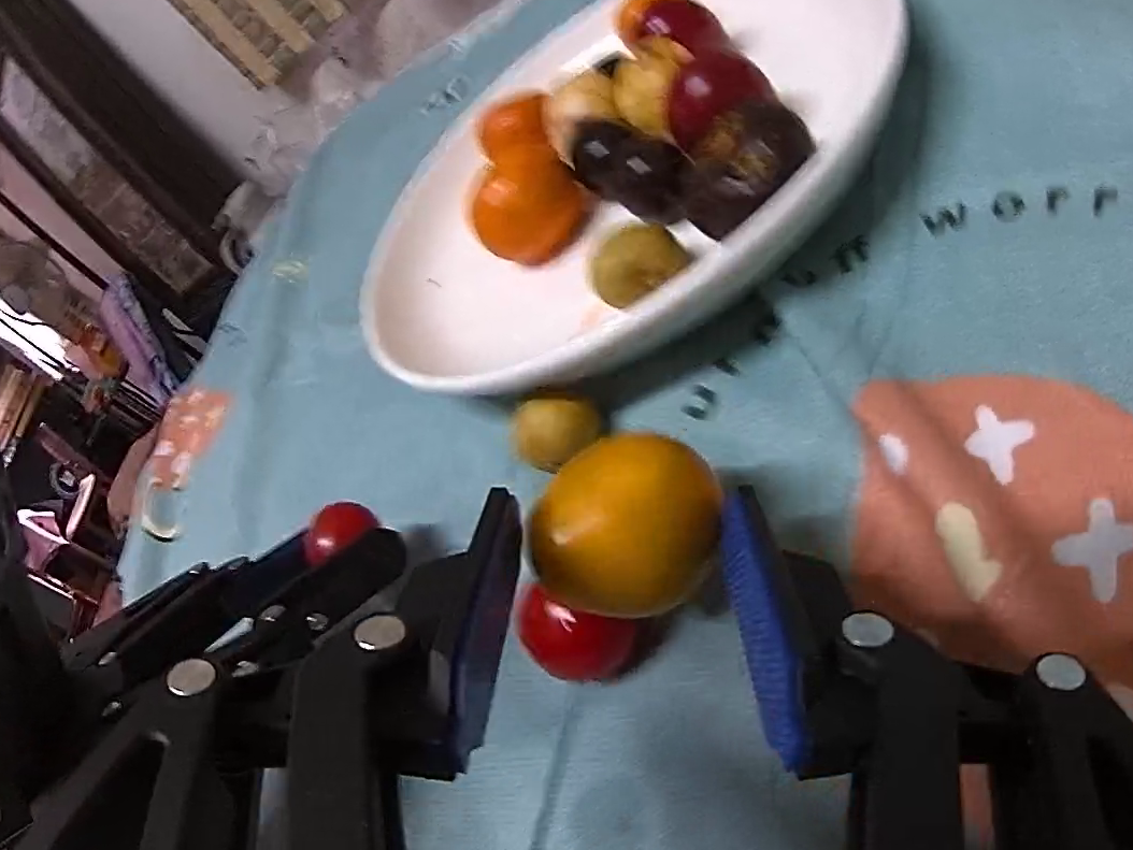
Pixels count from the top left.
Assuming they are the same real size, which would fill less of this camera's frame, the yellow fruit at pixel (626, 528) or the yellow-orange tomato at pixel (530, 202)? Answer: the yellow-orange tomato
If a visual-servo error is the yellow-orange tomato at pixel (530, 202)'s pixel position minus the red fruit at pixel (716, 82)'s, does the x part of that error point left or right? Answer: left
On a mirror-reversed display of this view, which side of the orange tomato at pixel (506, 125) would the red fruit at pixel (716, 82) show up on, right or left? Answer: left
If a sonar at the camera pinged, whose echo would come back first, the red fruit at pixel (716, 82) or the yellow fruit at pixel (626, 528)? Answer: the yellow fruit
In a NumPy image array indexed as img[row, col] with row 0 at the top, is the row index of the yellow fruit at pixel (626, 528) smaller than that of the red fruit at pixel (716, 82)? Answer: no
